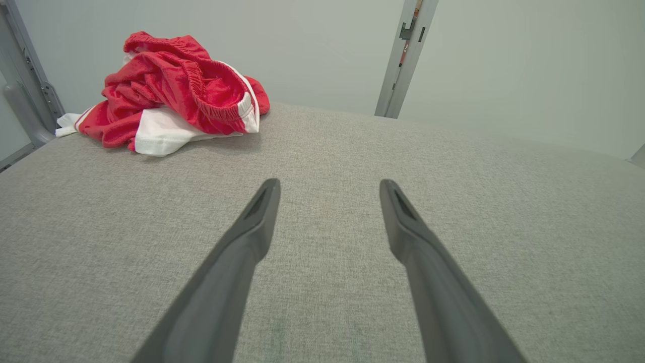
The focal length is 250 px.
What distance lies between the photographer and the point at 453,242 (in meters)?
0.22

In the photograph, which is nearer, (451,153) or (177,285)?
(177,285)

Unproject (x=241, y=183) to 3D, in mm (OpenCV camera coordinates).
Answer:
(-82, 10, 245)

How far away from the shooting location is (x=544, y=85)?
2.276 ft

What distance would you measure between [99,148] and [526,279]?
45.0 cm

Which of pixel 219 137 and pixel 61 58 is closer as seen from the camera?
pixel 219 137

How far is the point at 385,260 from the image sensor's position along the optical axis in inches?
7.85

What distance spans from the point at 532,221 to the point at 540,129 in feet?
2.42

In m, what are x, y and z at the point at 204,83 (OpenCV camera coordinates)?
(-0.140, -0.106, 0.286)

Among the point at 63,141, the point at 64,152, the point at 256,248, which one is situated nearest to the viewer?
the point at 256,248

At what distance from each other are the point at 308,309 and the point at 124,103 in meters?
0.29

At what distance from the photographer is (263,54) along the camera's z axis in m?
0.65

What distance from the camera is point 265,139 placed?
1.029ft

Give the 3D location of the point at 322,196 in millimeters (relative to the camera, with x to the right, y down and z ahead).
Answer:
(-1, 23, 244)

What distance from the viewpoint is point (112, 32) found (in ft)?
2.00

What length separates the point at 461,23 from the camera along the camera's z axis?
0.61 metres

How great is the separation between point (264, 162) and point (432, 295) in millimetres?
239

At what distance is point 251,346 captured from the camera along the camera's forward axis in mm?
147

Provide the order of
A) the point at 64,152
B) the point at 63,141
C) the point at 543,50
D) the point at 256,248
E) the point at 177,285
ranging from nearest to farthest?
the point at 256,248 < the point at 177,285 < the point at 64,152 < the point at 63,141 < the point at 543,50

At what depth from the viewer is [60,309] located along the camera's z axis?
0.14 metres

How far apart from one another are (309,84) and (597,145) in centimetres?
102.0

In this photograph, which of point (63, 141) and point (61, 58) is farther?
point (61, 58)

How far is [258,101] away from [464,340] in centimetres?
36.1
